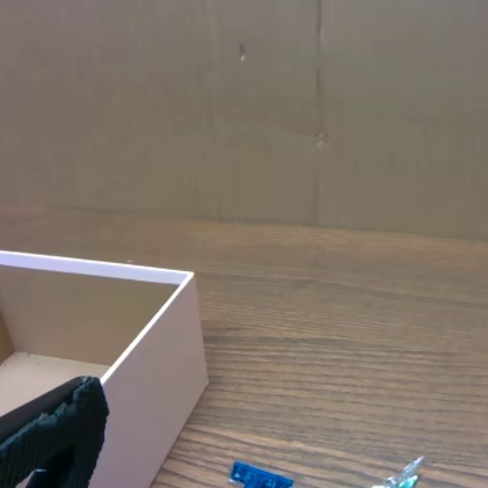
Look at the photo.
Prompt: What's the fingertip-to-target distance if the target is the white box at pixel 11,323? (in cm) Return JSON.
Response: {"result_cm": 38.4}

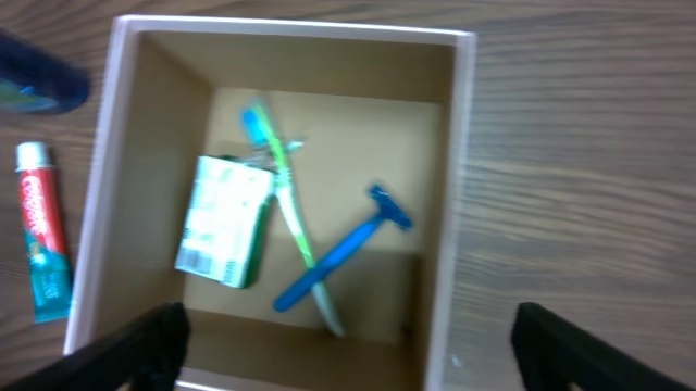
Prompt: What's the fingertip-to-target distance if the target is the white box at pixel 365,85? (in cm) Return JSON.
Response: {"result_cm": 19.3}

